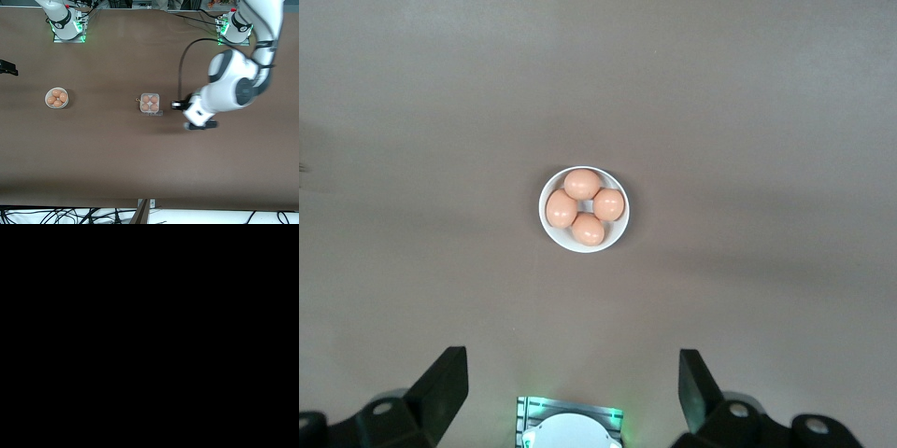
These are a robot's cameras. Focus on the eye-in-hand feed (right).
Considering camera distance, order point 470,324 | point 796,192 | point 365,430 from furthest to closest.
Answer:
point 470,324 → point 796,192 → point 365,430

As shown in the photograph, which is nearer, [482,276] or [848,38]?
[848,38]

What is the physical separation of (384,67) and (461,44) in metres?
0.111

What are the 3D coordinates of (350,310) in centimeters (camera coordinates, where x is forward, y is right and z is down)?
(61.6, -42.9, 14.6)

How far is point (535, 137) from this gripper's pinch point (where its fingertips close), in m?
0.380

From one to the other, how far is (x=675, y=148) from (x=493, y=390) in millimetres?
529

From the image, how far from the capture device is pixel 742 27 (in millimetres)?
427

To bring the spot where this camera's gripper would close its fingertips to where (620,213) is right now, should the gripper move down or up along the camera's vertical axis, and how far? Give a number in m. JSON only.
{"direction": "up", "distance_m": 0.076}

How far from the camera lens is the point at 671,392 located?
628mm

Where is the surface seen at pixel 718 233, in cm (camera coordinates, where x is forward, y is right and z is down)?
(52.0, 16.9, 1.1)

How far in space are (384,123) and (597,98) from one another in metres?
0.299

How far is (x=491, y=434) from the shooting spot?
0.694 m

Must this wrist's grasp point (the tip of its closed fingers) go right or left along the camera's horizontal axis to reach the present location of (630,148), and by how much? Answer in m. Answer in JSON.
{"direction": "right", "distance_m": 0.052}

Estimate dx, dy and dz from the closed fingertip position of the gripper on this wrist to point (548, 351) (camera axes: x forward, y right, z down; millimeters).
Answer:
(451, -77, 155)

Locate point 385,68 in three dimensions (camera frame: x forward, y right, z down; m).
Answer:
(0.473, -0.284, -0.207)

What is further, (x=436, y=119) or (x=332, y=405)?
(x=332, y=405)

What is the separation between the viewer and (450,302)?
59.5cm

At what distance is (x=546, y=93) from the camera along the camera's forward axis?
47.0cm

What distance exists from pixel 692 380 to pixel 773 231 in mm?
445

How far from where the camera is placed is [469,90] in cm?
47.5

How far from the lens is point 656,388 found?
0.627m

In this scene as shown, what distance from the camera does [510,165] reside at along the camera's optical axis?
507 mm

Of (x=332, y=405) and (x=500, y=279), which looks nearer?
(x=500, y=279)

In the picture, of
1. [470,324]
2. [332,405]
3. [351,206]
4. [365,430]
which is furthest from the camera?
[332,405]

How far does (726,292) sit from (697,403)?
1.524 ft

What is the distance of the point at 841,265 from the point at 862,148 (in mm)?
171

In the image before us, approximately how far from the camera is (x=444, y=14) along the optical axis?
0.445m
